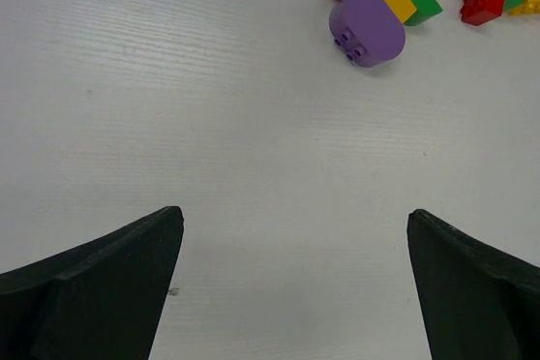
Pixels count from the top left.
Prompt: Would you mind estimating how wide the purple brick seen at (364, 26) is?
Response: about 59 mm

